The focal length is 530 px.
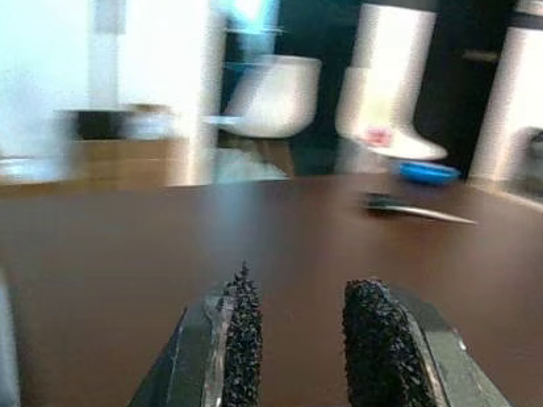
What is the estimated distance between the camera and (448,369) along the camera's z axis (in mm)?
76

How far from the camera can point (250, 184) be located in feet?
2.76

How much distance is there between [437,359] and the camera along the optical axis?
0.08 metres

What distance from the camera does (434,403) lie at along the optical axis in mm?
71

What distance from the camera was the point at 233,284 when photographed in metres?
0.10

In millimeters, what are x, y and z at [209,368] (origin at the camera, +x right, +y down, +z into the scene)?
(-9, 24, 75)

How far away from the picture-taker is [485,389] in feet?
0.24

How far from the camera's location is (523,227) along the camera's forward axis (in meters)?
0.80

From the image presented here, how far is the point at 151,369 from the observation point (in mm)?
79

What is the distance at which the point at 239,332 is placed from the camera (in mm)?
85

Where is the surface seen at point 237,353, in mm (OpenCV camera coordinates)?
(-5, 23, 81)

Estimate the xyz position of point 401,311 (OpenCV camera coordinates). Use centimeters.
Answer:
(2.1, 1.8, 8.7)
